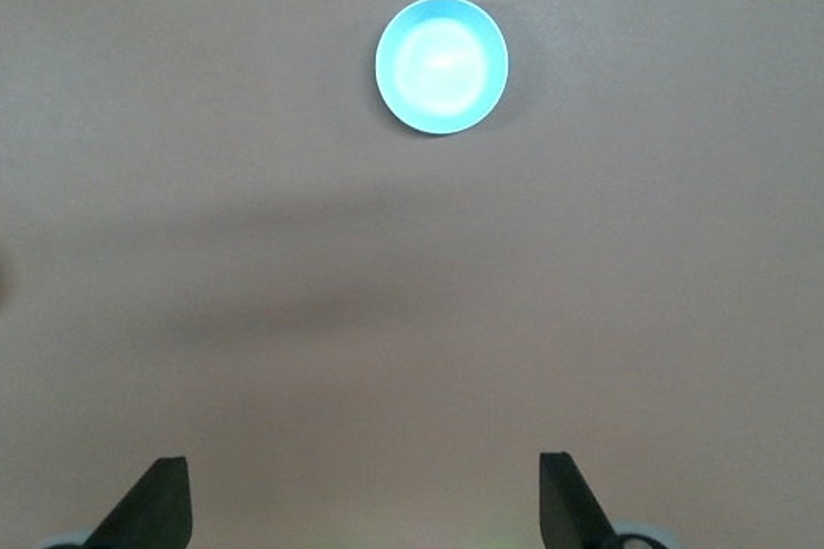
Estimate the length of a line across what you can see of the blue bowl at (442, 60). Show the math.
Physical size ~ 12.2 cm
Edges: (376, 65), (507, 65)
Size in pixels = 507 - 376 = 131 px
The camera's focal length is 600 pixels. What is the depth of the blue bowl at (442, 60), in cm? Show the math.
Distance from the camera = focal length * physical size / size in pixels = 600 * 12.2 / 131 = 55.9 cm
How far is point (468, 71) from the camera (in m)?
0.573
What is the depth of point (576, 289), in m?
0.623
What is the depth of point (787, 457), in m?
0.660
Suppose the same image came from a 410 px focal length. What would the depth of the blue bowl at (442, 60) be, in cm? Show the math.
Distance from the camera = focal length * physical size / size in pixels = 410 * 12.2 / 131 = 38.2 cm
